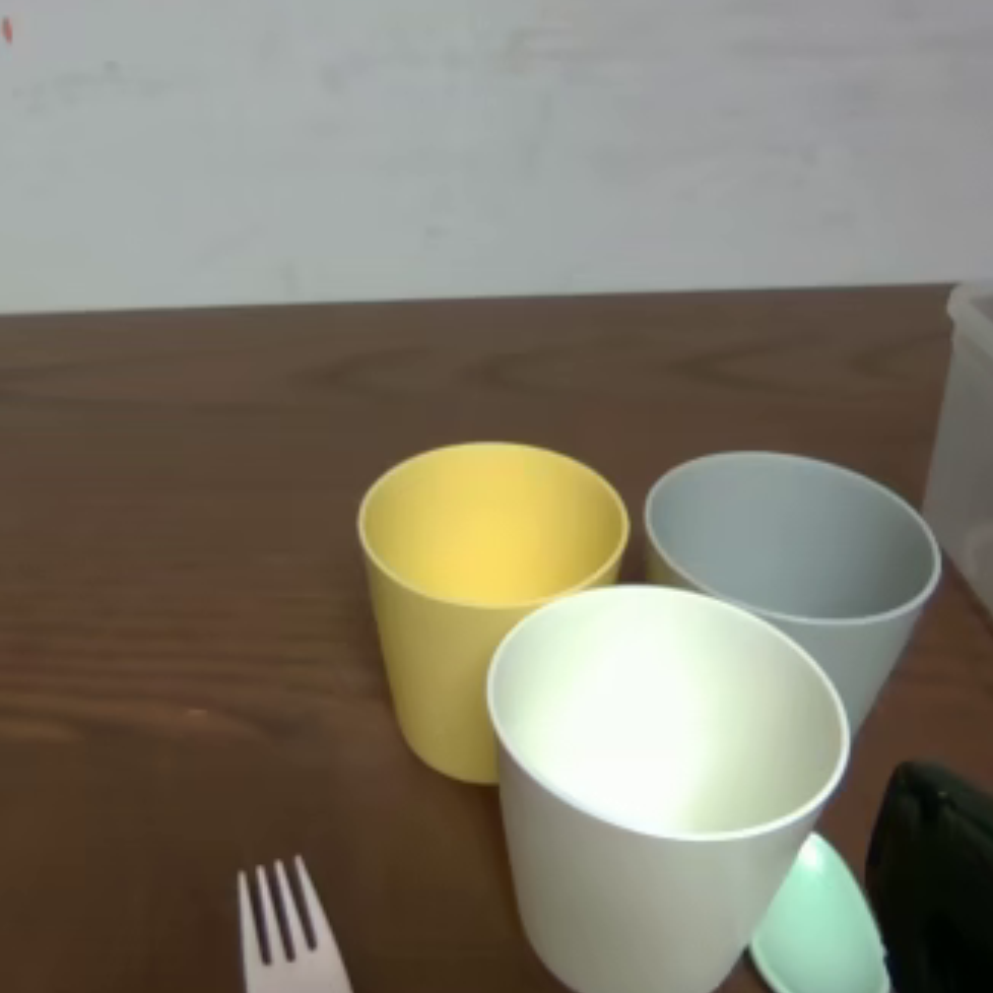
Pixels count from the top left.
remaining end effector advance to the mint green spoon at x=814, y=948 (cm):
9.5
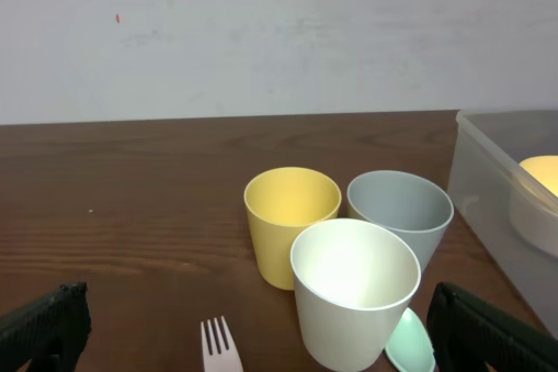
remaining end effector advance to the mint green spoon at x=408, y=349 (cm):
9.5
